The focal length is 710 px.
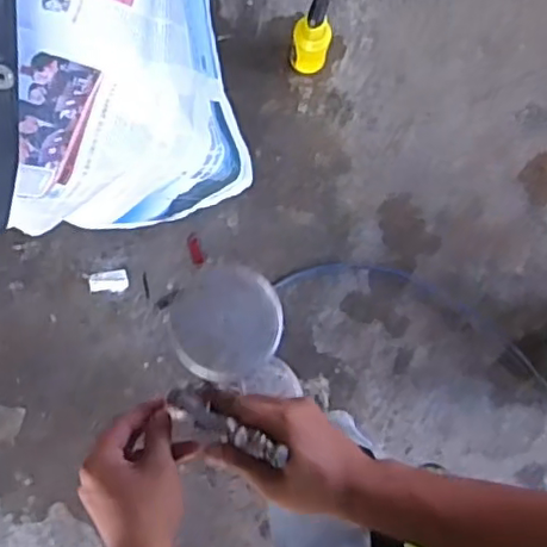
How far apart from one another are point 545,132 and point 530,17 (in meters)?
0.275

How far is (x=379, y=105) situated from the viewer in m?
1.563

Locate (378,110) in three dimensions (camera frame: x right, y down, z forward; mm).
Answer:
(228, -357, 1561)

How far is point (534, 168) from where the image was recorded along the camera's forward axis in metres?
1.580

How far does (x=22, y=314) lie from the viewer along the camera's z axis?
1.475 meters

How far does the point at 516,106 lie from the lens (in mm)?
1594

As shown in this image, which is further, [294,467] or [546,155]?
[546,155]

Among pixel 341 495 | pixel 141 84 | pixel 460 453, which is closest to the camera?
pixel 341 495

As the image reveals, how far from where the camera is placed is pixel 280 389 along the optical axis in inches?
56.12

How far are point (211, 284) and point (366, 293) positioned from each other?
1.024 metres

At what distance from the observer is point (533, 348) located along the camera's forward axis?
1499 millimetres

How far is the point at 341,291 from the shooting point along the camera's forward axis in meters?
1.481

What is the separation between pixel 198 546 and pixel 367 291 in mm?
637

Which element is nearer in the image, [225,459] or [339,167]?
[225,459]

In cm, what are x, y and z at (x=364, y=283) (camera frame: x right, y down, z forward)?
(18.8, 2.1, 148.9)

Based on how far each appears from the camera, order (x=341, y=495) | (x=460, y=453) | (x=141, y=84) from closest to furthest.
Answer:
(x=341, y=495)
(x=141, y=84)
(x=460, y=453)

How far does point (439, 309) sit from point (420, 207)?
21.8 cm

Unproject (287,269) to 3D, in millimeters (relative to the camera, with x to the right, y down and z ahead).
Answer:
(29, -7, 1506)

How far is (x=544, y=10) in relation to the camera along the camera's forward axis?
1.649 m

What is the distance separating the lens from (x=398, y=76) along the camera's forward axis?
5.159ft

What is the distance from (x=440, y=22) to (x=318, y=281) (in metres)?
0.660

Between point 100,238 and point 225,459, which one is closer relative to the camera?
point 225,459

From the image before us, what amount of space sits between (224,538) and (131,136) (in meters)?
0.853
